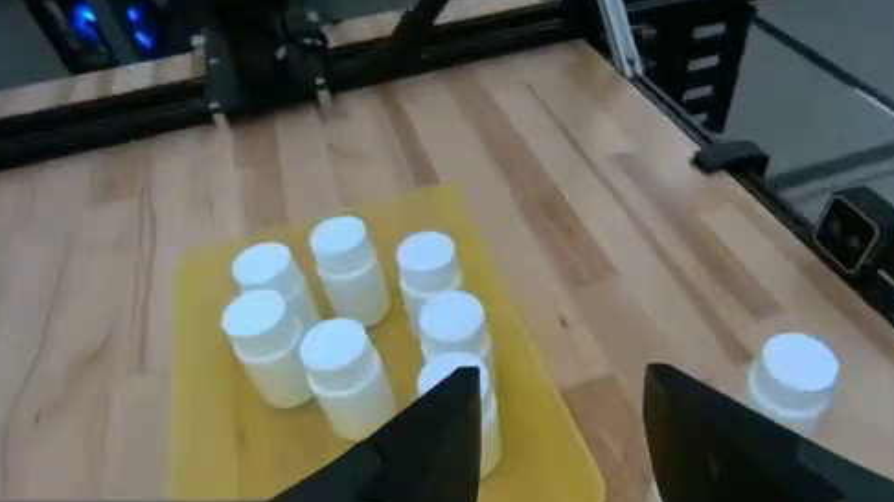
[request] For my lab report, what is the width of the white bottle @ 352,282 in millimetres?
[reply] It measures about 36 mm.
[request] Would the round white cap @ 339,239 make it through a 20 mm-wide passage?
[reply] No
[request] What is the longest measurement of the white bottle @ 352,282 in millimetres?
[reply] That's around 75 mm.
